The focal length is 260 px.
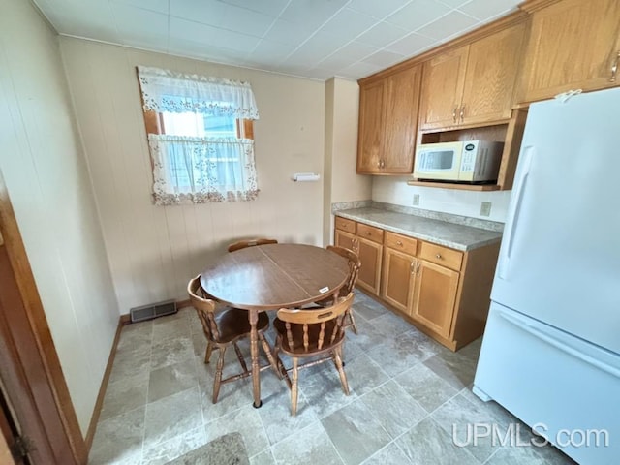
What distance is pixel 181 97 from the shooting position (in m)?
2.31

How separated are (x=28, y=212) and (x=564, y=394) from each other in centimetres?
269

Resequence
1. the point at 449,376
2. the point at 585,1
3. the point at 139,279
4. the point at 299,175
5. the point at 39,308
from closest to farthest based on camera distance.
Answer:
the point at 39,308 → the point at 585,1 → the point at 449,376 → the point at 139,279 → the point at 299,175

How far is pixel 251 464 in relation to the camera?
50.8 inches

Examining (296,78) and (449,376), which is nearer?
(449,376)

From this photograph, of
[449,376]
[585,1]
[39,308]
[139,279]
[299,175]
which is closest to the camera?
[39,308]

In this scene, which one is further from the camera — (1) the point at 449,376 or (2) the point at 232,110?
(2) the point at 232,110

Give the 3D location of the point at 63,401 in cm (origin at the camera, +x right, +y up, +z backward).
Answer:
(-116, -80, -120)

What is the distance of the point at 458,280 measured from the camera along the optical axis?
1936mm

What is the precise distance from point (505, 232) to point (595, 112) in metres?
0.60

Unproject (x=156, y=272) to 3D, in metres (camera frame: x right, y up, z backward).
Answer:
(-1.54, -0.40, -2.56)

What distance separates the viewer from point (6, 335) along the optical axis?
100 centimetres

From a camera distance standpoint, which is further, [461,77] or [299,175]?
[299,175]

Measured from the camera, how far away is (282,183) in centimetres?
299

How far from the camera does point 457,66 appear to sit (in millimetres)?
2070

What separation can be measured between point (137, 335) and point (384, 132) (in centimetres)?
318

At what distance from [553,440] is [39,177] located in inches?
118

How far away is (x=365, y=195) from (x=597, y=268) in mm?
2481

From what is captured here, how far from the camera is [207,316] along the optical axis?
1.50 metres

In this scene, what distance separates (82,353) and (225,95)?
2.32 metres

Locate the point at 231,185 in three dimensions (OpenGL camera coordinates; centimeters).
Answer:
(-82, 49, -266)

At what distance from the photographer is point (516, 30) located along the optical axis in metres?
1.70

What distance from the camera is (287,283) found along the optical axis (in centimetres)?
165
